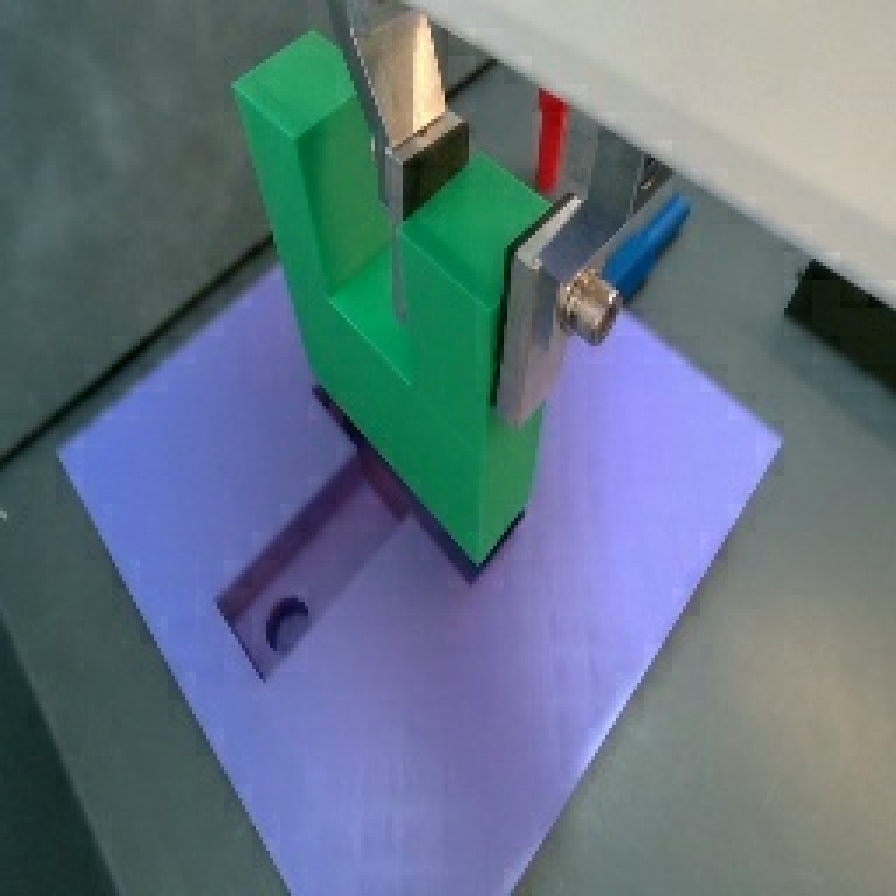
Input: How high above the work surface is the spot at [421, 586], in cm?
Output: 5.3
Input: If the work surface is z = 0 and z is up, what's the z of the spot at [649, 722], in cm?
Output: 0.0
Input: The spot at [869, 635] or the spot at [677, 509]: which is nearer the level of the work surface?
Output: spot at [869, 635]
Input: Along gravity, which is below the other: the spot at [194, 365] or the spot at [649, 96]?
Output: spot at [194, 365]
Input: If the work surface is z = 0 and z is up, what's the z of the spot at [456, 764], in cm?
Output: 5.3
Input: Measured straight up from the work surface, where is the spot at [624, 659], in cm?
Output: 5.4
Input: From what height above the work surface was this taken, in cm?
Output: 25.5
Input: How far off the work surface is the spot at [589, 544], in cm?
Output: 5.3
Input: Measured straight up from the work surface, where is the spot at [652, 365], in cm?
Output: 5.3
